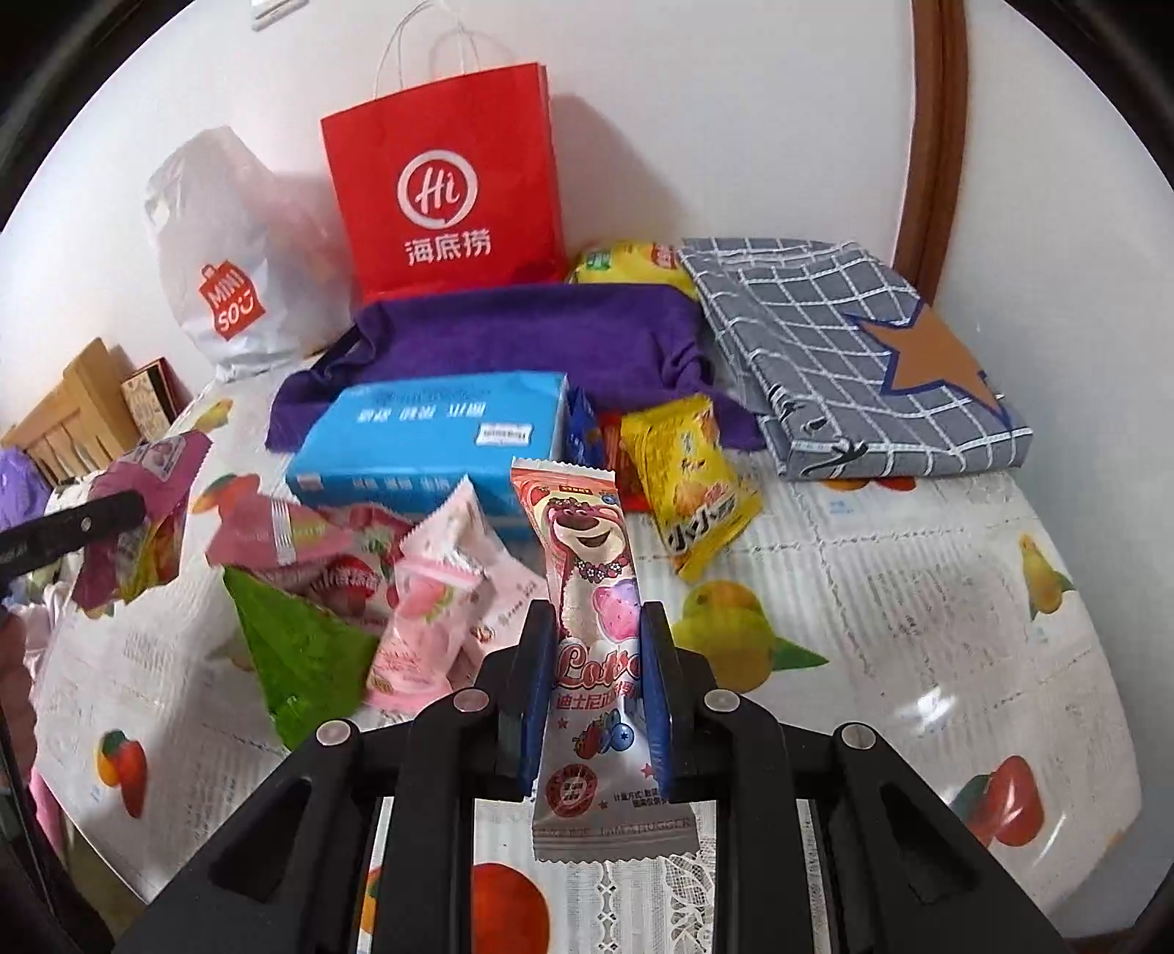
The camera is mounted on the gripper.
1. Holding the camera still, in which sideways direction must the blue tissue pack at column 397, row 445 be moved to be centred in the image?
Right.
2. The green packet at column 312, row 660 stays where it is. Does the grey checked cloth at column 784, row 306 need to move up or down in the image to get there?
Down.
3. Would getting the green packet at column 312, row 660 to the grey checked cloth at column 784, row 306 involve moving it closer to the camera or farther from the camera?
Farther.
4. What horizontal direction, left or right, takes the blue tissue pack at column 397, row 445 to the grey checked cloth at column 784, row 306 in this picture?
Right.
5. Does the yellow snack at column 698, row 501 have a width below 2.1 centimeters?
No.
